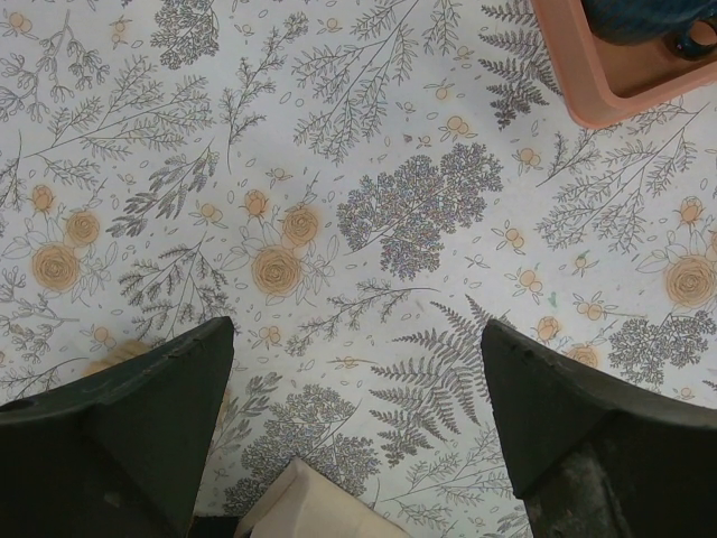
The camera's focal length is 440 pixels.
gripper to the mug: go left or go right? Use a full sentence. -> In this image, the mug sits on the gripper's right.
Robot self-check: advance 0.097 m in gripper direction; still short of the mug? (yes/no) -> yes
